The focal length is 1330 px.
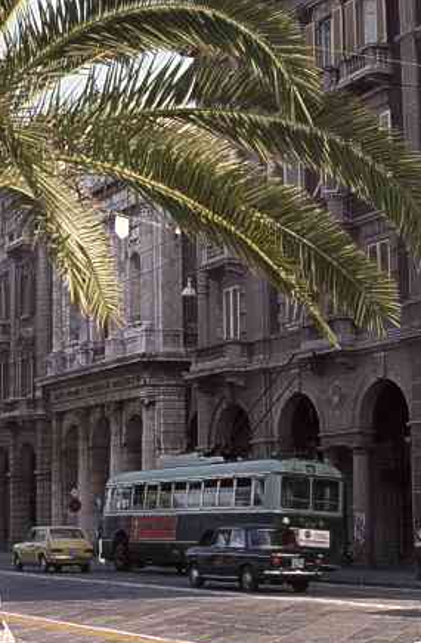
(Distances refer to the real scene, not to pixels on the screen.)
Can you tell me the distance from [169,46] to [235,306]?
3624 centimetres

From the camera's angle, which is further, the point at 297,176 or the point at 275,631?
the point at 297,176

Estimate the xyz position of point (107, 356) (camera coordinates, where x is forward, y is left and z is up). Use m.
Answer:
(55.47, 4.33, -1.48)

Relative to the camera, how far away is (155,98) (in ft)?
30.8

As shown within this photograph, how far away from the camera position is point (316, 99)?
8787mm

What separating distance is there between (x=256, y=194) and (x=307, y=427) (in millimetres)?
35559

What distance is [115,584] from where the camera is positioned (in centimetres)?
3260

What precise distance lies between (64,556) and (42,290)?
2392 centimetres

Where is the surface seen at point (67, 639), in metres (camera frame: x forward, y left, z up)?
(20.12, 2.18, -4.82)

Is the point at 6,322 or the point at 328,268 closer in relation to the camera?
the point at 328,268

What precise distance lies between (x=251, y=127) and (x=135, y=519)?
100 feet

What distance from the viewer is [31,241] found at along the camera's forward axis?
9.86 meters

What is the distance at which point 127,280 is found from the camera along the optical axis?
53.6m

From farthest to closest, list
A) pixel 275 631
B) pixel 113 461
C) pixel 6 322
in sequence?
pixel 6 322, pixel 113 461, pixel 275 631

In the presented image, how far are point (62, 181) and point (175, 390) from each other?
43.0 metres

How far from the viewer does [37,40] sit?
9201 millimetres

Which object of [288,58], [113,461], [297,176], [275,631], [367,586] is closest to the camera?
[288,58]

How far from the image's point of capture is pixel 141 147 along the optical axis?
9250mm

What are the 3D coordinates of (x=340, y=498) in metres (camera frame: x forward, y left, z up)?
(31.97, -3.14, -4.28)

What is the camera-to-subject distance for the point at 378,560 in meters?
37.5

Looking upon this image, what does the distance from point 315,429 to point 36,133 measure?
36182 millimetres

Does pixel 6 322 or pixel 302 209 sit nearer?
pixel 302 209

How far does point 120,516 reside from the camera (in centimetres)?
4057
